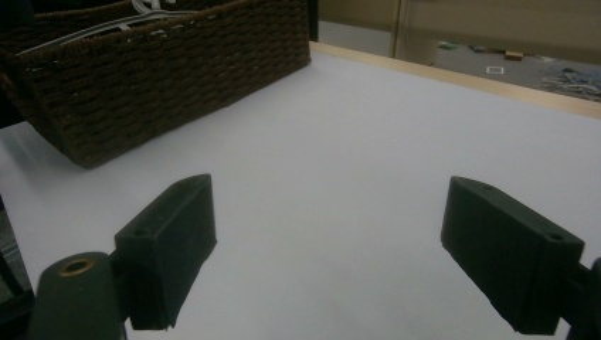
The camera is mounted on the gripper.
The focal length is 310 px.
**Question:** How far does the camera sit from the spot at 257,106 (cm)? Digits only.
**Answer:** 42.2

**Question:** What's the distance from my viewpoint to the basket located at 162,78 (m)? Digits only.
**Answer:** 0.352

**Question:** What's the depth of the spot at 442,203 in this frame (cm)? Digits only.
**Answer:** 26.1

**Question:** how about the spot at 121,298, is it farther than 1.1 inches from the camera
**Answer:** yes

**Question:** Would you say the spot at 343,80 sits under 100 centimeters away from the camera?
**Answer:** yes

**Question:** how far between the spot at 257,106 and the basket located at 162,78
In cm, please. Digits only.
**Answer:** 12.3

